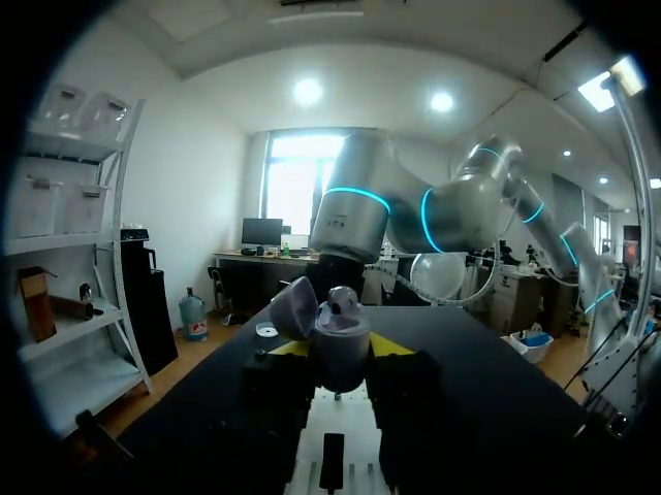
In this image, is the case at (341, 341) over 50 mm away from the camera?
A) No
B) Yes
B) Yes
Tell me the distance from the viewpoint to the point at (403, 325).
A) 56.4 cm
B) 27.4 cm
A) 56.4 cm
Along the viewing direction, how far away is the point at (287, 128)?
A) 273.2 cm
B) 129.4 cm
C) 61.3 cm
A) 273.2 cm
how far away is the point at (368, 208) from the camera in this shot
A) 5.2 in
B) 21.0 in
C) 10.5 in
C) 10.5 in
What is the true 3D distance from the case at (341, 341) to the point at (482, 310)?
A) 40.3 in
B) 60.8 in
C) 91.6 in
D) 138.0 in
C) 91.6 in
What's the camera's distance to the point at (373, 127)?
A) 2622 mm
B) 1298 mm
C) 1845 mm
A) 2622 mm
